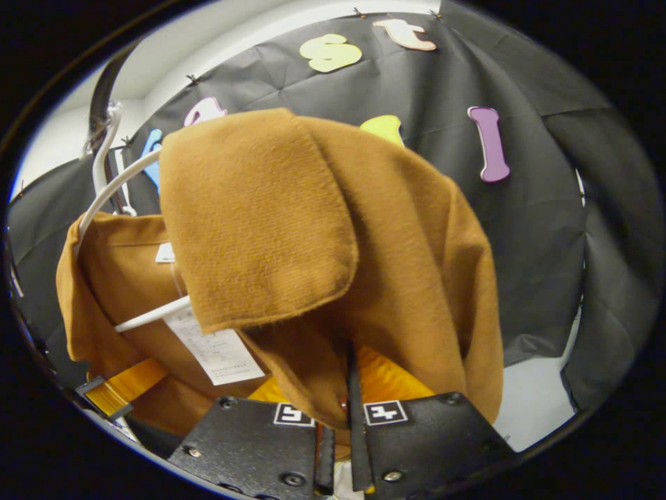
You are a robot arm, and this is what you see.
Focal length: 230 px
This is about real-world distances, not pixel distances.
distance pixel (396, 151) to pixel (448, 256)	0.058 m
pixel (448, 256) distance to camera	0.094 m
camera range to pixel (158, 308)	0.106 m
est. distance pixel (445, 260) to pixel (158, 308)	0.169 m
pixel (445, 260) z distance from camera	0.095 m
